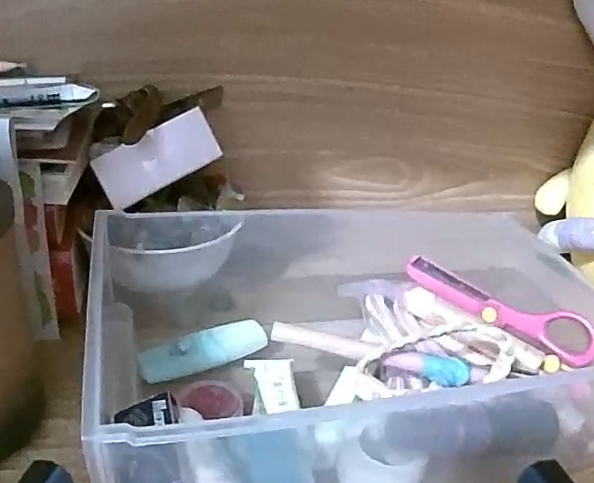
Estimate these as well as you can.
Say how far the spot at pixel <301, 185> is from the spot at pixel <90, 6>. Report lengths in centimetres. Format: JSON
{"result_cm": 21}
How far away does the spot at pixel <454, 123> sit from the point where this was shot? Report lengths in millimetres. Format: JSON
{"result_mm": 443}
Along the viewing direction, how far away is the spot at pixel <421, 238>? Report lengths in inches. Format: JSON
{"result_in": 13}
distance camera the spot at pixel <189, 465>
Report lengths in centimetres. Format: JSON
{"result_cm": 16}
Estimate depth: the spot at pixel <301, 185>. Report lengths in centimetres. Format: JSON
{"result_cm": 43}
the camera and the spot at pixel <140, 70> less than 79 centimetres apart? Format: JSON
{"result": true}
